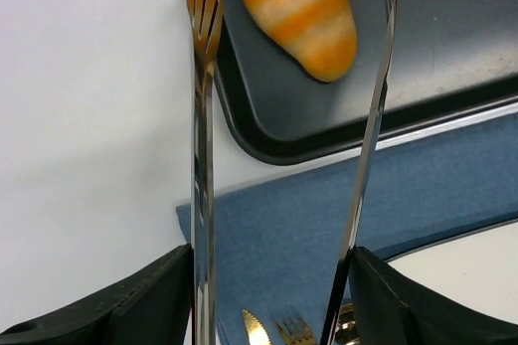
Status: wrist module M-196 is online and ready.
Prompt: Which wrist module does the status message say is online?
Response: M-196

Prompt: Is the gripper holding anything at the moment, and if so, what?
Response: Nothing that I can see

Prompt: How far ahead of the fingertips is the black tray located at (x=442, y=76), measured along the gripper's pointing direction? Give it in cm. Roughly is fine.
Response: approximately 15 cm

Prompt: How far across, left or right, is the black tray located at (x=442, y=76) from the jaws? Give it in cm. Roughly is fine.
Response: 11 cm right

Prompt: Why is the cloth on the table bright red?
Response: The cloth isn't red; it is blue.

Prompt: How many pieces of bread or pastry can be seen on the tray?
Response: Just one

